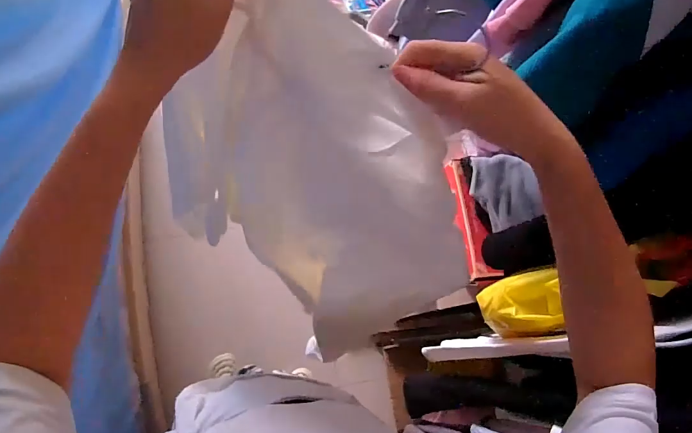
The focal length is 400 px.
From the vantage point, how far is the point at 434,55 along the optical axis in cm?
24.2

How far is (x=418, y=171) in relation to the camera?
312mm

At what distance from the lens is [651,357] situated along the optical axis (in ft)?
0.744

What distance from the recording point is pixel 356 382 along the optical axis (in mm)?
1178

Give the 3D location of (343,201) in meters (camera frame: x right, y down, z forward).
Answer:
(-0.003, -0.015, 0.395)

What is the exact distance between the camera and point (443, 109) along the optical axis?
10.31 inches

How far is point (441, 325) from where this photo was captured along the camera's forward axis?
3.579 ft

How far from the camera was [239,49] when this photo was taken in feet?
0.923

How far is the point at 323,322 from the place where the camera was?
2.090 feet

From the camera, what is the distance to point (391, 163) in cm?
31.5
